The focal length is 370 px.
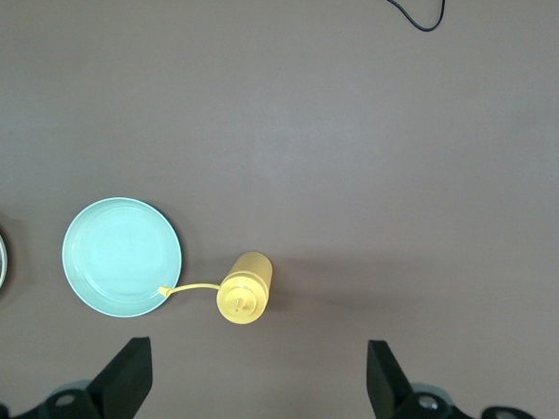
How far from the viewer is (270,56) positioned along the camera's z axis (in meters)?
0.59

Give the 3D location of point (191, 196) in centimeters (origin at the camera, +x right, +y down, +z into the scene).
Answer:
(-14.6, -2.1, 61.4)

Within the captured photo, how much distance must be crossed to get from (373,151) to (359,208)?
0.10 m

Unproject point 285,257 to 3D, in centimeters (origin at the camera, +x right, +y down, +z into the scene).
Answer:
(1.0, 8.0, 61.1)

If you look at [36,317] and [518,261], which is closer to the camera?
[518,261]

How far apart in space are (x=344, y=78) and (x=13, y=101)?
1.801 ft

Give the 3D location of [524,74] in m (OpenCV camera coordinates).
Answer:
(0.388, -0.214, 0.572)

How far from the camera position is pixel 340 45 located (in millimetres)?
586

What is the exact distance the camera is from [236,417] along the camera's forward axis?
634mm

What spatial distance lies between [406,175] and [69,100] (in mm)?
569

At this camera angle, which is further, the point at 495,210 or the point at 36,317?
the point at 36,317

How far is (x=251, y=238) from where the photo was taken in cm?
61.2

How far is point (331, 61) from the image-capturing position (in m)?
0.59

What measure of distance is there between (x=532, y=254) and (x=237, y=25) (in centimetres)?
60.8

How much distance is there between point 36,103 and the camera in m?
0.62

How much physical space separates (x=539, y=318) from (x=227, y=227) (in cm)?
54.2

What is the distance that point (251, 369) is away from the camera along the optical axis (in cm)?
62.7

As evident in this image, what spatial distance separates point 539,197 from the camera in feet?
1.91

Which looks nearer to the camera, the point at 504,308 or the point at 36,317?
the point at 504,308

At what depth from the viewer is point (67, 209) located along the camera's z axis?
627 millimetres

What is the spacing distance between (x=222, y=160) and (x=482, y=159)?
0.42 m
